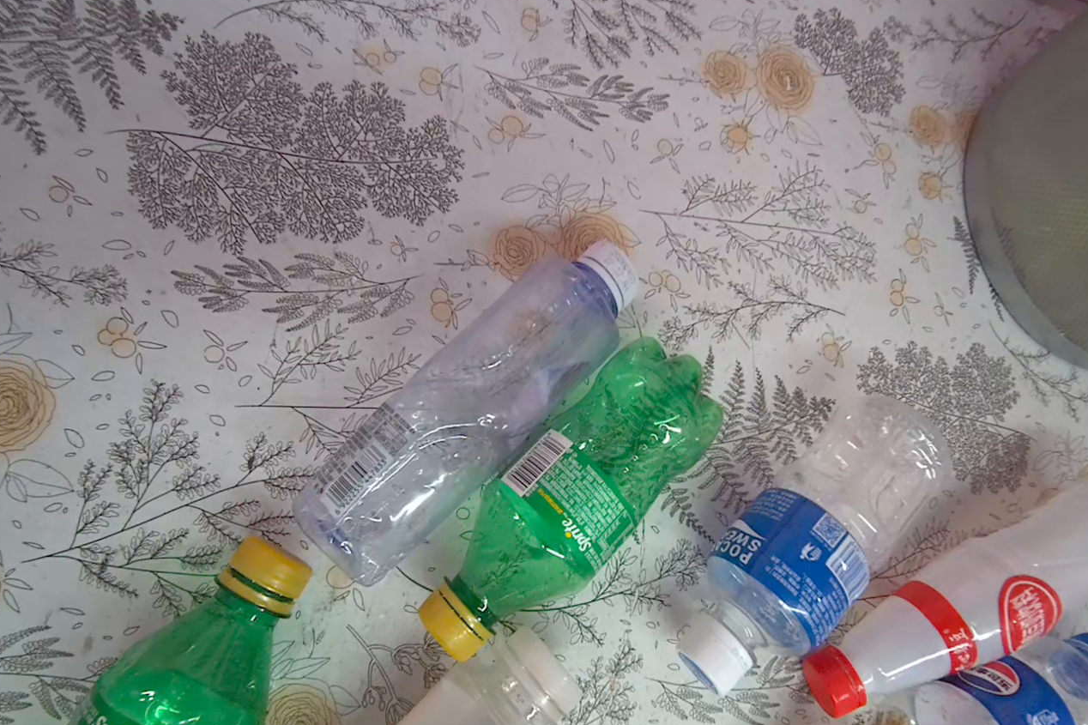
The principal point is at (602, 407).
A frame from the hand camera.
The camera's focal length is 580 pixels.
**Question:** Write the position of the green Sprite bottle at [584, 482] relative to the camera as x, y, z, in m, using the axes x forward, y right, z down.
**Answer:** (0.242, 0.001, 0.017)

